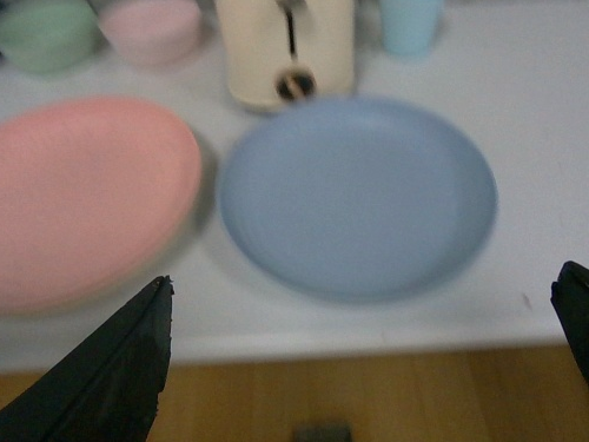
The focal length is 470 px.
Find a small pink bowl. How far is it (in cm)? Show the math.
Location: (153, 26)
Endpoints: (100, 28), (199, 28)
Size in the image = 199 - 100 = 99 px
Actual size ≈ 11.9 cm
Distance from the camera = focal length * actual size / size in the image = 470 * 11.9 / 99 = 56.5 cm
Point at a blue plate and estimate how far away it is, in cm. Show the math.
Location: (359, 198)
Endpoints: (218, 199), (496, 199)
Size in the image = 496 - 218 = 278 px
Actual size ≈ 22.3 cm
Distance from the camera = focal length * actual size / size in the image = 470 * 22.3 / 278 = 37.7 cm
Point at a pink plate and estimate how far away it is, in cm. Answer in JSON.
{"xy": [72, 192], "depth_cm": 41.5}
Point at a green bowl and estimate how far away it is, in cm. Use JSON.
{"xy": [64, 41], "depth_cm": 54.8}
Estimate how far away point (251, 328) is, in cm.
33.2
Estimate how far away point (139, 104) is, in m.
0.453
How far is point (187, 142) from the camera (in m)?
0.420
